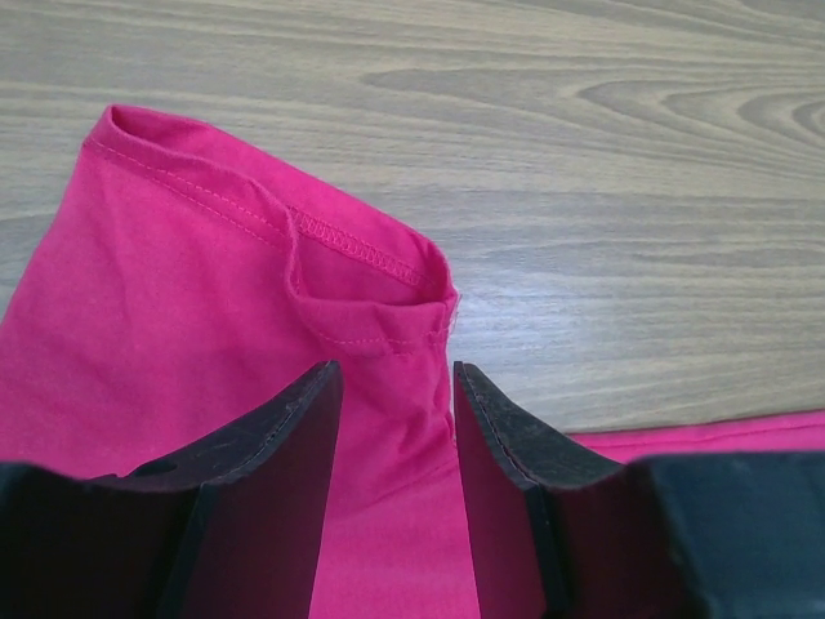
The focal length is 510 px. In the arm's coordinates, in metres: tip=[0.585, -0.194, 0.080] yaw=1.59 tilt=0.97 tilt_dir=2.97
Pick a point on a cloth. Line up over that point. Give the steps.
Cloth: pixel (199, 271)
Going straight down, the gripper lands at: (369, 365)
Gap right in the picture ≈ -0.062 m
Gap up in the picture ≈ 0.035 m
Picture right, in the arm's axes = (cos(yaw), sin(yaw)) = (cos(1.59), sin(1.59)) = (-0.019, 1.000)
Picture up, in the arm's axes = (-sin(yaw), cos(yaw)) = (-1.000, -0.019)
Move = gap right · picture right + gap up · picture up = -0.062 · (-0.019, 1.000) + 0.035 · (-1.000, -0.019) = (-0.034, -0.063) m
Goal = tip + move = (0.585, -0.194) + (-0.034, -0.063) = (0.551, -0.257) m
Length of the move = √((-0.034)² + (-0.063)²) = 0.072 m
Already lined up (within 0.02 m)? 0.072 ≥ 0.02, so no
